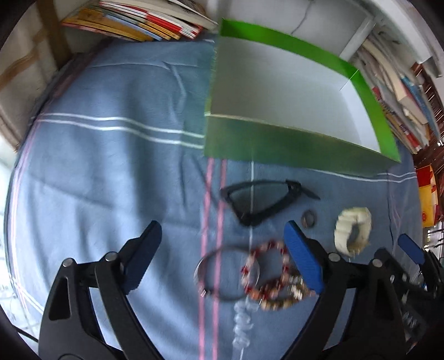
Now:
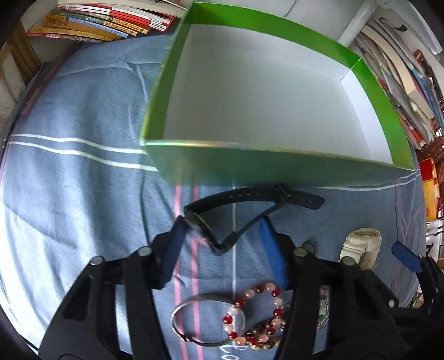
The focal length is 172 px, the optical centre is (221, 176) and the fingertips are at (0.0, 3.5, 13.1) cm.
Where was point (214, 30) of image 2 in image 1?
[238, 43]
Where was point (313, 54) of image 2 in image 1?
[318, 67]
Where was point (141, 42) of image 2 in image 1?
[173, 46]
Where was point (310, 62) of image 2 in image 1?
[315, 74]
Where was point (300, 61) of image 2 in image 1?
[307, 72]
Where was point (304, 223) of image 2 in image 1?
[305, 198]
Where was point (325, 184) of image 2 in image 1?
[323, 168]
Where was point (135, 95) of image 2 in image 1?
[173, 89]
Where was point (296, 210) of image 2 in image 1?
[299, 187]
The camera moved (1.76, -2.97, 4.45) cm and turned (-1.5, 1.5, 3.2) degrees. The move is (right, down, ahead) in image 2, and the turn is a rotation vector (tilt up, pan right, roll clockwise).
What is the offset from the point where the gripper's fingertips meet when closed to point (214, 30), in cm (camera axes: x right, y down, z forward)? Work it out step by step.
Same point in image 1: (238, 43)
Lens distortion: too large to triangulate
Estimated depth ≈ 16.0 cm
Right of the camera ≈ -1.0 cm
Down from the camera ≈ -18.7 cm
Offset = (right, down, depth) − fingertips = (-1.0, -18.7, 16.0) − (0.0, 3.5, 13.1) = (-1.0, -22.2, 2.9) cm
If I closed now, would that point be between the fingertips? no
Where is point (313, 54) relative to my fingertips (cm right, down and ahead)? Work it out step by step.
Same point in image 1: (318, 67)
Lens distortion: too large to triangulate
Estimated depth ≈ 18.3 cm
Right of the camera ≈ 14.0 cm
Down from the camera ≈ -18.7 cm
Offset = (right, down, depth) − fingertips = (14.0, -18.7, 18.3) − (0.0, 3.5, 13.1) = (14.0, -22.2, 5.2) cm
If I closed now, would that point be between the fingertips? no
